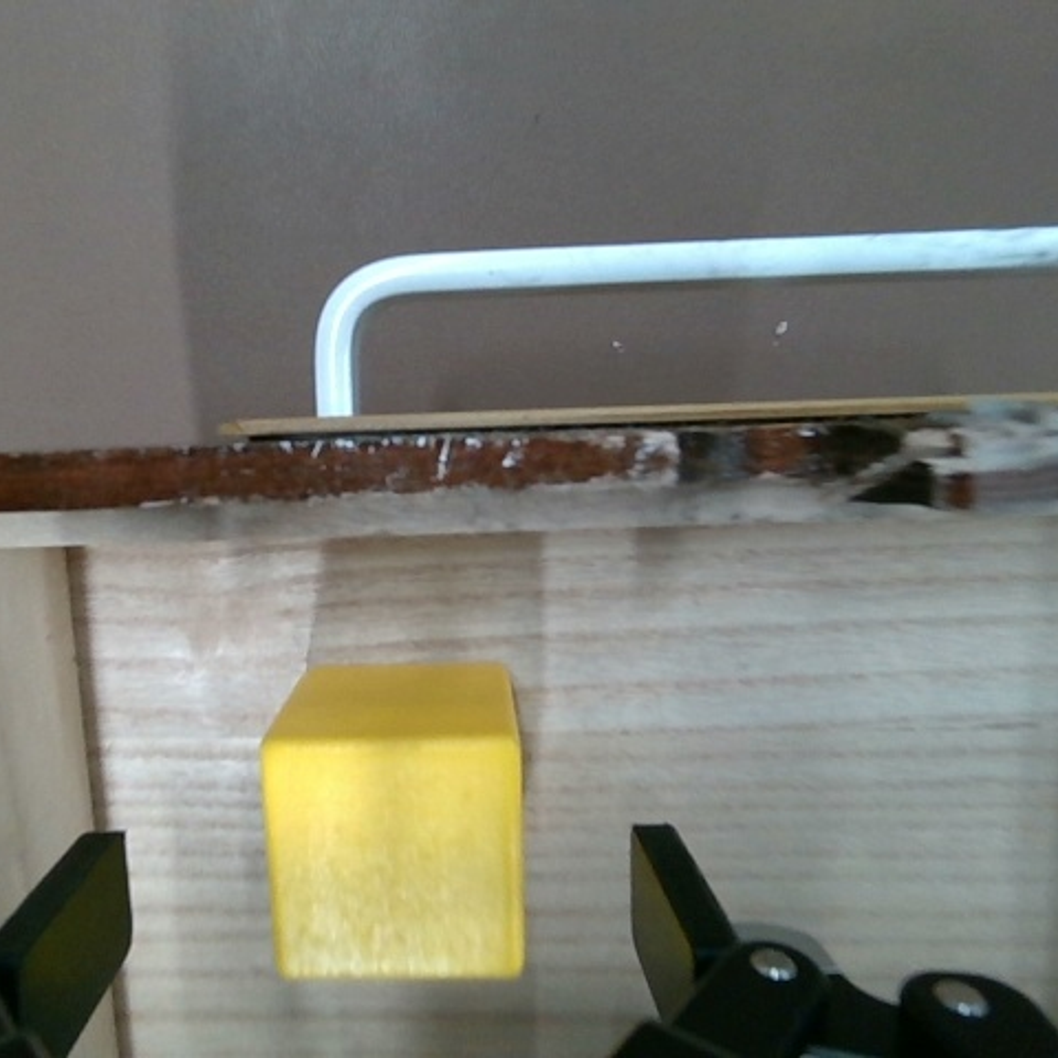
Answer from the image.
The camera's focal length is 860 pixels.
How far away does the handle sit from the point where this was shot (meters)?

0.157m

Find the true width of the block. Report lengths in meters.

0.048m

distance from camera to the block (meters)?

0.157m

